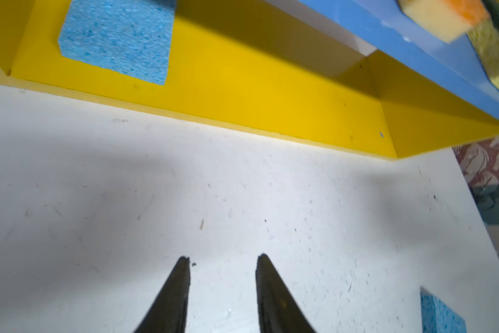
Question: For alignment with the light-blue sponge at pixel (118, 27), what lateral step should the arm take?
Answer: Left: 84 mm

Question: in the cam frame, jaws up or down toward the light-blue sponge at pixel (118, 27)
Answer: Up

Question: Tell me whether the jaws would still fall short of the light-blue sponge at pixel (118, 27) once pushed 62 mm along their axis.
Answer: Yes

